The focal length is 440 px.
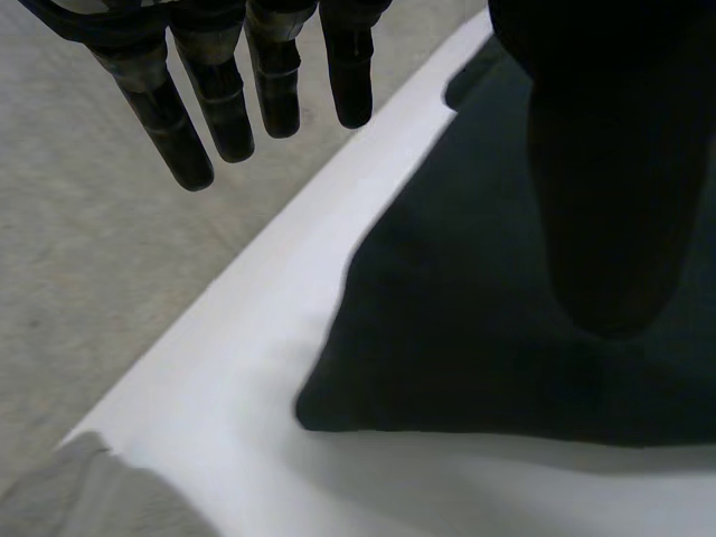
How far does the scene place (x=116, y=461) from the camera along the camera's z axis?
24.6cm

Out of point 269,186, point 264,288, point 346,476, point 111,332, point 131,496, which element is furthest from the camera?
point 269,186

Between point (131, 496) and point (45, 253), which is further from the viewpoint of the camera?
point (45, 253)

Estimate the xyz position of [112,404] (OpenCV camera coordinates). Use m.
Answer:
(-0.239, 0.128, 0.422)

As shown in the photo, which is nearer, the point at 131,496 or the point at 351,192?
the point at 131,496

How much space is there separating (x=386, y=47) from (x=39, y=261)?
594 millimetres

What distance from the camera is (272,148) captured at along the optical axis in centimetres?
59.6

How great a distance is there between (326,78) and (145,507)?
1.983 ft

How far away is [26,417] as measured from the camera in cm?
42.5

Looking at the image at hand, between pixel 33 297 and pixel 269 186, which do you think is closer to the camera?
pixel 33 297

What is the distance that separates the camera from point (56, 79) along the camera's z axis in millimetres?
448

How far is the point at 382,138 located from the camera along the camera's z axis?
0.541 meters

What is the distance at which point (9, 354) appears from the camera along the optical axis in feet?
1.372

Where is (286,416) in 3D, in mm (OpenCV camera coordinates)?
(-36, 72, 218)

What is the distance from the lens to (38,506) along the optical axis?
0.748 feet

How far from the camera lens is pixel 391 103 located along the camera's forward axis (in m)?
0.698

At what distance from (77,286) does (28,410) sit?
127 mm

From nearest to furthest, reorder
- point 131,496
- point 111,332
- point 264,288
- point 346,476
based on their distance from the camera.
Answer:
1. point 346,476
2. point 131,496
3. point 264,288
4. point 111,332

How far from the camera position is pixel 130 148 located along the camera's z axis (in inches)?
19.24

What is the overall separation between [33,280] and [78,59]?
237 mm

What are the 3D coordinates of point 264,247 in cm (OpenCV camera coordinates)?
(-10.8, -2.8, 50.3)

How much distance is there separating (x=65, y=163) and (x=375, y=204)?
33.3 cm

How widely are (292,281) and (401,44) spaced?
0.573 m
